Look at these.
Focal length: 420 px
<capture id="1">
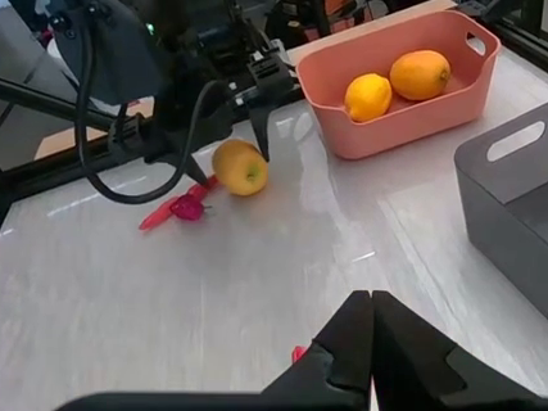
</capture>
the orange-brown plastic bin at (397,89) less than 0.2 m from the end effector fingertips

No.

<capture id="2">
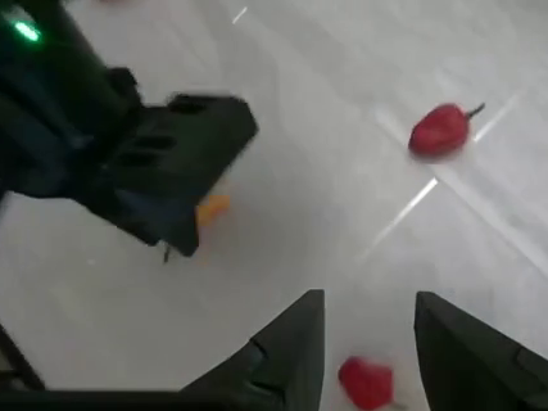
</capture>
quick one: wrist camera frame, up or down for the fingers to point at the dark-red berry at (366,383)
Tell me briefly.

Down in the wrist-cam view.

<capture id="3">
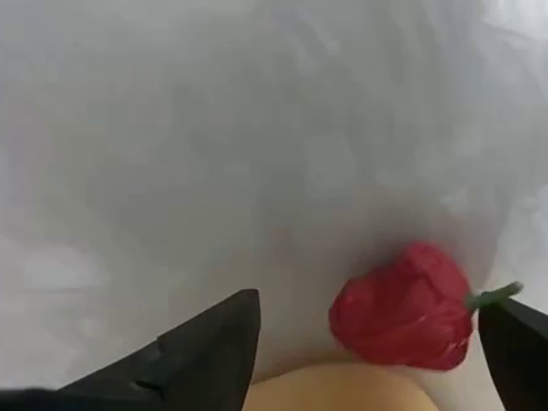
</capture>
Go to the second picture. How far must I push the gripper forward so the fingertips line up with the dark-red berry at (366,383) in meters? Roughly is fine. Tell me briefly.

About 0.11 m.

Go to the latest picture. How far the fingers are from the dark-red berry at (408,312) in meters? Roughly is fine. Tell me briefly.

Close to 0.01 m.

